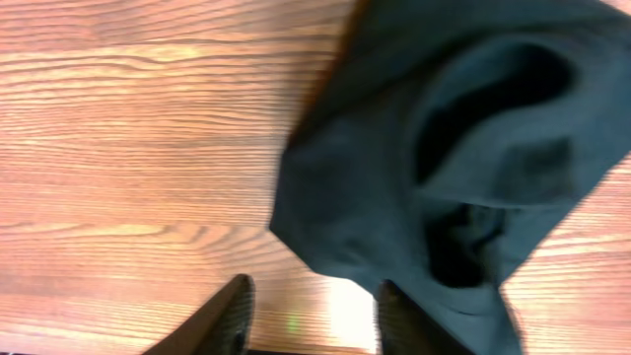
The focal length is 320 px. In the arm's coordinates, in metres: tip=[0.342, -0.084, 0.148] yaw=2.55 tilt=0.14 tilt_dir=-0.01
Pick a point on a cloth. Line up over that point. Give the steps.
Cloth: pixel (511, 59)
Spot straight below the gripper: (338, 136)
Gap right in the image ≈ 0.085 m
Gap up in the image ≈ 0.049 m
Image right, in the arm's axes = (cos(yaw), sin(yaw)) = (cos(2.55), sin(2.55)) = (-0.830, 0.558)
Image up, in the arm's axes = (-sin(yaw), cos(yaw)) = (-0.558, -0.830)
Move = gap right × image right + gap up × image up = 0.085 × (-0.830, 0.558) + 0.049 × (-0.558, -0.830) = (-0.098, 0.007) m
Target = tip + move = (0.342, -0.084) + (-0.098, 0.007) = (0.244, -0.077) m
Distance to move = √((-0.098)² + 0.007²) = 0.098 m
Lined up before moving (within 0.02 m)? 0.098 ≥ 0.02, so no
